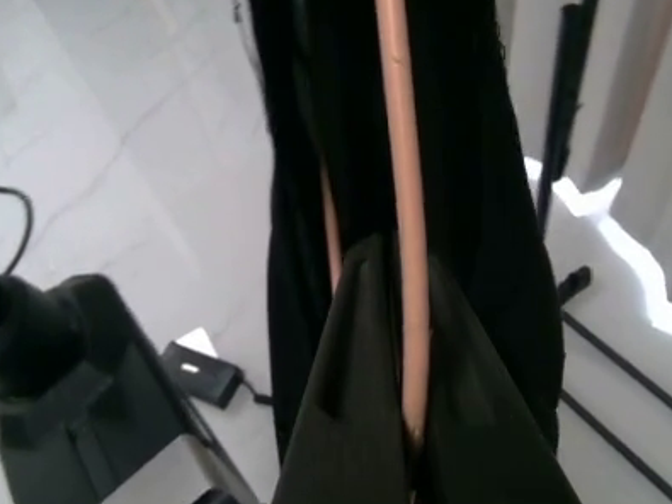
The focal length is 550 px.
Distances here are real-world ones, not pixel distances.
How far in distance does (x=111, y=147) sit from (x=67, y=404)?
5.122 ft

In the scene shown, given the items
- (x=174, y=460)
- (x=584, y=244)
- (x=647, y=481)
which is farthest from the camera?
(x=584, y=244)

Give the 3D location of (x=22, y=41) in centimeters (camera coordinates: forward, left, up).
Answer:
(237.3, 134.3, 90.1)

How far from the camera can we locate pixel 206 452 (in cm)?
40.9

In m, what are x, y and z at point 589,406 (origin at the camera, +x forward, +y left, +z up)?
(1.118, -0.520, -0.316)

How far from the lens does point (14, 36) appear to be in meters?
2.416

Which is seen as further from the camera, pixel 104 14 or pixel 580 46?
pixel 104 14

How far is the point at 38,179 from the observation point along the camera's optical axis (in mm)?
1797

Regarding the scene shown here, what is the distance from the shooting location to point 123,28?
229.4 cm

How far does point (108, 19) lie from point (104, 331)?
90.39 inches

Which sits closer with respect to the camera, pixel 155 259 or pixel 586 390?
pixel 586 390

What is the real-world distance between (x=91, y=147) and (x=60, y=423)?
1.613m

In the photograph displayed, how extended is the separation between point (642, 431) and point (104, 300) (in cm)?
104.0

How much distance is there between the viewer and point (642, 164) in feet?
3.756

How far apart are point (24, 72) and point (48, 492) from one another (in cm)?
226.1

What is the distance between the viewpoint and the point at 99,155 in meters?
1.822

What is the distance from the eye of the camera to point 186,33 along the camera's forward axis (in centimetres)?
219.8

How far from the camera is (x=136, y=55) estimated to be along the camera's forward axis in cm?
215.9

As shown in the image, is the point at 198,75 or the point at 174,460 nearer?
the point at 174,460

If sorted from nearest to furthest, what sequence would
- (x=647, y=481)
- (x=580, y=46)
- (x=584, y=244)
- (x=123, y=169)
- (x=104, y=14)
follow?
(x=580, y=46) → (x=647, y=481) → (x=584, y=244) → (x=123, y=169) → (x=104, y=14)

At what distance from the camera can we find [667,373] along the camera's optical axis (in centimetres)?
112.3

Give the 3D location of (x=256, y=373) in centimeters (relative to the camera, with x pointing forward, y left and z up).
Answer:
(126.4, 18.3, -27.8)

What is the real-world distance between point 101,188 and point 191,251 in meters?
0.440
